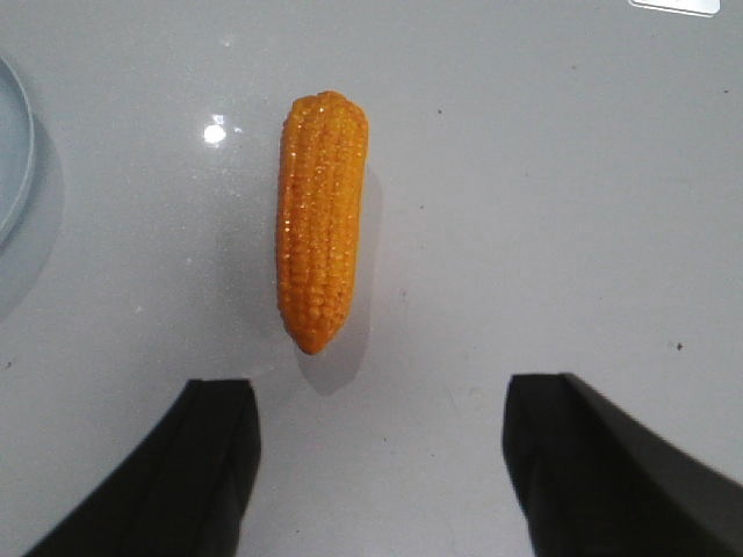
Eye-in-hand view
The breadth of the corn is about 1.6 in.
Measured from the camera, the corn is 11.5 in away.
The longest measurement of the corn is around 5.3 in.
